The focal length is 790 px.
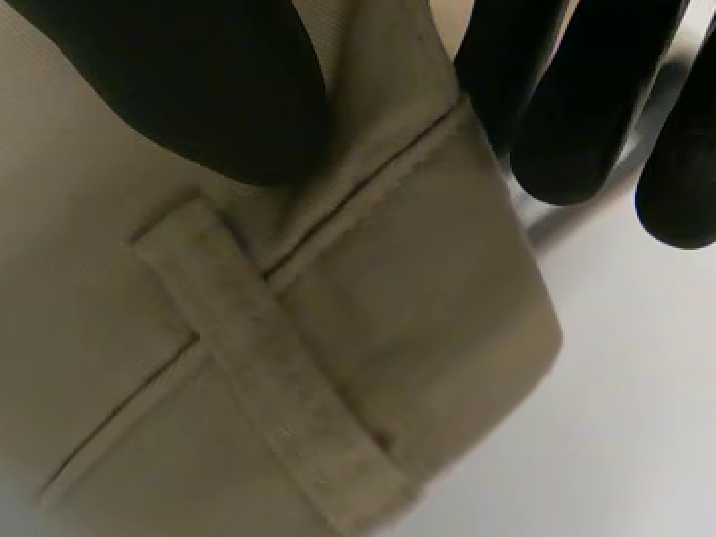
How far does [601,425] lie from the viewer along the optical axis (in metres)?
0.24

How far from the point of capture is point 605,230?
0.27m

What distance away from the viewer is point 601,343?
25.1cm

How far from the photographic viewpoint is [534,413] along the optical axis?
0.23 metres

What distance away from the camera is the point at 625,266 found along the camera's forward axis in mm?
271

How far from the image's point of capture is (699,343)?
26.8cm

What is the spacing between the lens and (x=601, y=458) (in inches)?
9.22

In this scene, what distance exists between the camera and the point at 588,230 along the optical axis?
27.0cm

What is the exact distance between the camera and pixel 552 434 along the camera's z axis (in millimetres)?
231
